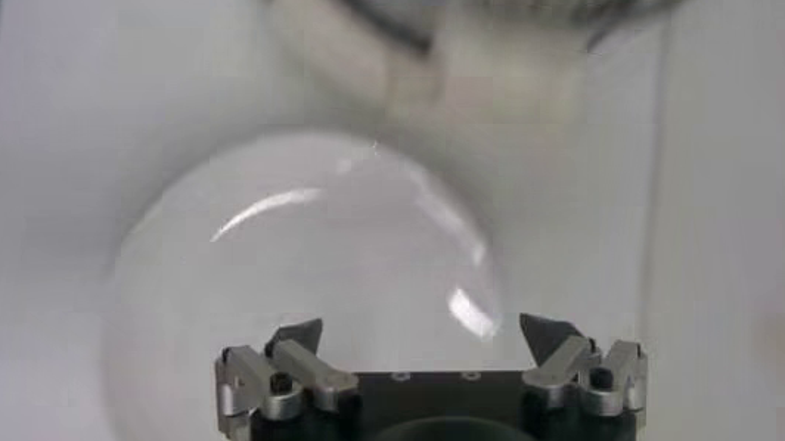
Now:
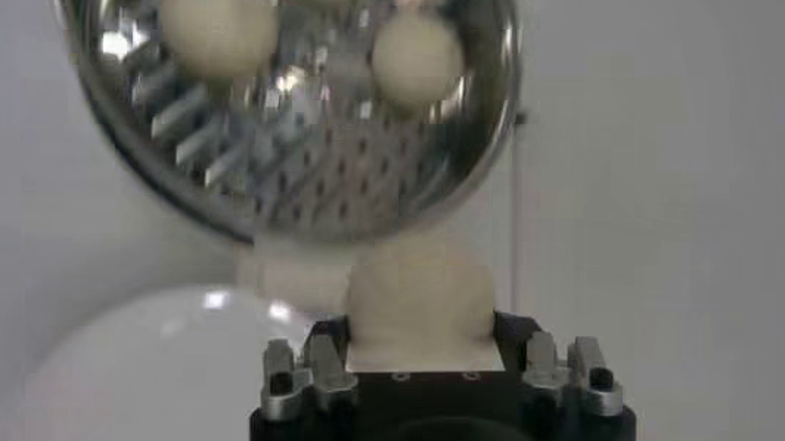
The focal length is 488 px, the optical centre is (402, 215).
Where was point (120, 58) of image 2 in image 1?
out of view
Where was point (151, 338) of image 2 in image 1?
[269, 192]
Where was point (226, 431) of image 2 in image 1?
[343, 304]
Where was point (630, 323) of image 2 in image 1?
[779, 245]
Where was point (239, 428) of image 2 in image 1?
[357, 303]
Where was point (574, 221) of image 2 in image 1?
[725, 122]
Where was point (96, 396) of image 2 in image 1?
[213, 247]
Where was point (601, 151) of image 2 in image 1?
[762, 43]
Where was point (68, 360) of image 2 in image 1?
[186, 203]
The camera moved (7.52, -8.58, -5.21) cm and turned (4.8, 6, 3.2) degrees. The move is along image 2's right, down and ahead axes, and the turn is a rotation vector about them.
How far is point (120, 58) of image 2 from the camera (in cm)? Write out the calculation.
Match in image 1: out of view, so can't triangulate
Depth by eye ≈ 30.7 cm
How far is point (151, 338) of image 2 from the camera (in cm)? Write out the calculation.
Match in image 1: (269, 192)
Lens distortion: small
With the camera's turn undone = (269, 192) rotated by (-4.8, -6, -3.2) degrees = (212, 242)
Shift in y = 242 - 338 = -96 px
Pixels from centre = 242 - 215 = 27 px
Depth = (focal length × move down - pixels from centre × move ahead) / shift = (488 × (-8.58) - 27 × (-5.21)) / (-96) = (-4187.04 - (-140.67)) / (-96) = -4046.37 / (-96) = 42.1 cm
